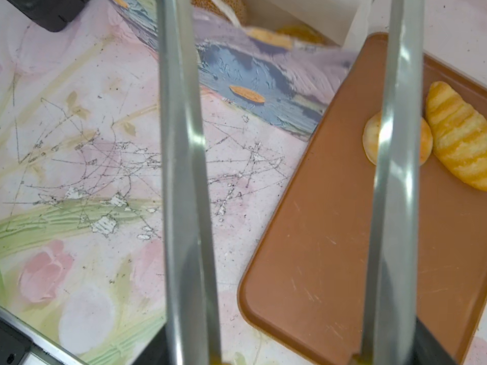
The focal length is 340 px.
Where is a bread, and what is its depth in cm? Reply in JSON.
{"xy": [459, 125], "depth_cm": 40.6}
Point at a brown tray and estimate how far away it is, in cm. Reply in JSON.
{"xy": [299, 295], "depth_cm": 40.5}
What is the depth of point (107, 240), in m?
0.41
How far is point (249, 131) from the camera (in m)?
0.44
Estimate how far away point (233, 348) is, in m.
0.40
